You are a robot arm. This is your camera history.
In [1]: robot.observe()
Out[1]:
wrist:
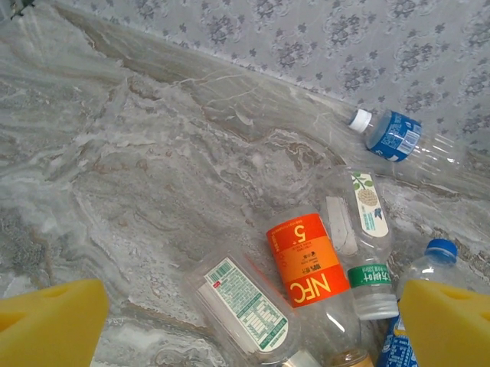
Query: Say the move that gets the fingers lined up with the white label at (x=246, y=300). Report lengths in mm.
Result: Left: 5 millimeters; down: 113 millimeters
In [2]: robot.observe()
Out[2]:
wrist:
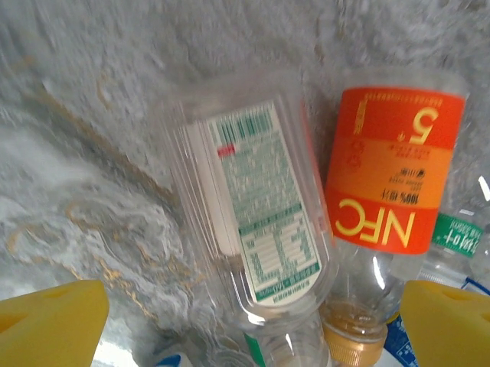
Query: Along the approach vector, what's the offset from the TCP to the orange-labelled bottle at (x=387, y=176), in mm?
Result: About 57 millimeters
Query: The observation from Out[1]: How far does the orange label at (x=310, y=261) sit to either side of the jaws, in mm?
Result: Right: 52 millimeters
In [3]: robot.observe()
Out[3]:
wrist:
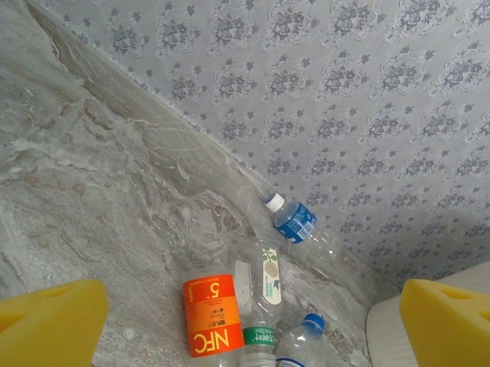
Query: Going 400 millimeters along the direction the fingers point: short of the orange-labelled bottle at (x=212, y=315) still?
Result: No
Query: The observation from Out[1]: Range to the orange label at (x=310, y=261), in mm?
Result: About 269 millimeters
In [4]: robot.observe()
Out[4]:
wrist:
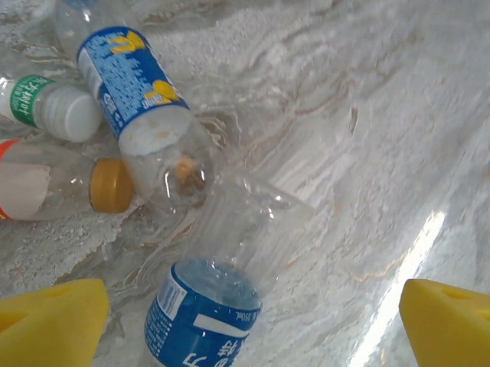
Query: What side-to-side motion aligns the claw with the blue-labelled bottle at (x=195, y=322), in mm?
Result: Left: 31 millimeters
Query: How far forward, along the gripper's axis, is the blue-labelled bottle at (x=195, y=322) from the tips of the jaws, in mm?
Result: About 45 millimeters
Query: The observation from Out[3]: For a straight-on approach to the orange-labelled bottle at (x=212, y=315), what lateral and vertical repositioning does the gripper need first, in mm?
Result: Left: 40 millimeters; down: 184 millimeters
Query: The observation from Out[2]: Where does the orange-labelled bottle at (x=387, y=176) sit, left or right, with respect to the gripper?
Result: Right
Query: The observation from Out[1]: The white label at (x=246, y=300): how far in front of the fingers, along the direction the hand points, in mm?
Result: About 105 millimeters
